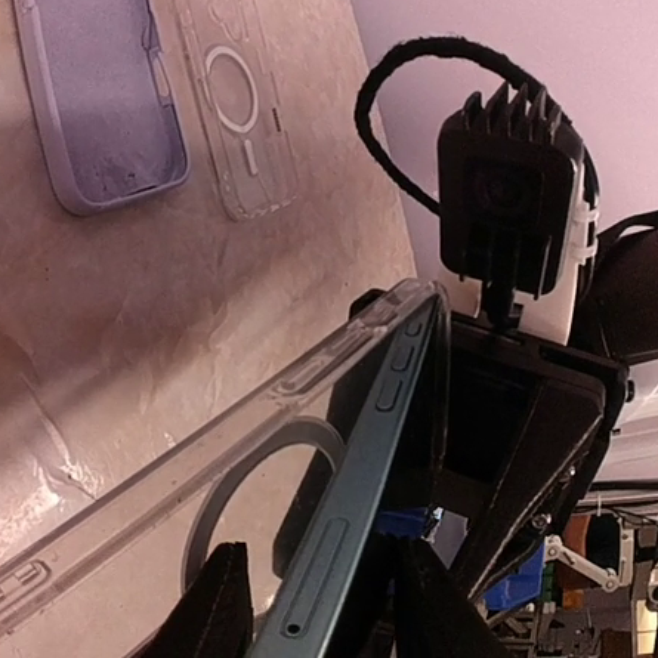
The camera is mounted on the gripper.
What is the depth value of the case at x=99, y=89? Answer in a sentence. Along the camera's viewing axis, the case at x=99, y=89 is 7.6 inches out.
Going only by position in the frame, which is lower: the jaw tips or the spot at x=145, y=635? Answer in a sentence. In the frame, the spot at x=145, y=635 appears lower than the jaw tips.
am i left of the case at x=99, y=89 No.
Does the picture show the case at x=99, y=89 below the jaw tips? No.
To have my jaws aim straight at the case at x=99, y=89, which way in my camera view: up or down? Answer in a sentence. To face the case at x=99, y=89 head-on, the arm should shift in its camera frame up.
